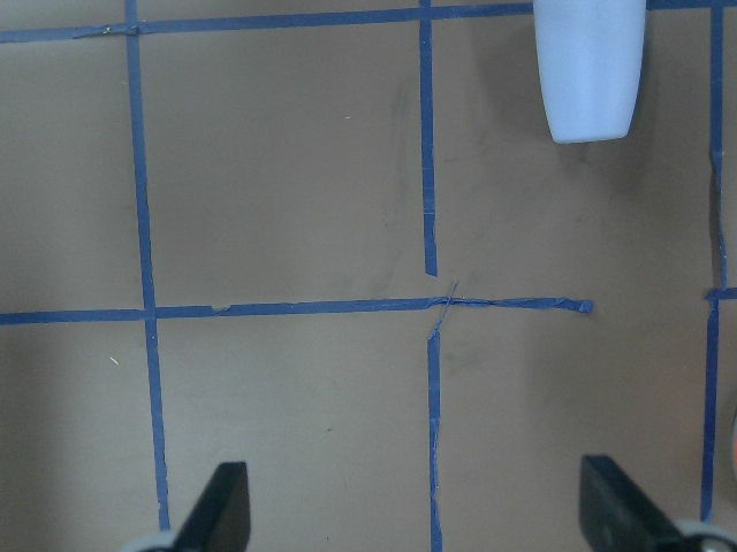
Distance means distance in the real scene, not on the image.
est. distance point 481,52 to point 639,48: 11.7cm
point 639,48 vs point 559,353 nearer: point 639,48
camera depth of point 127,439: 47.4cm
point 556,219 range from camera: 44.7cm
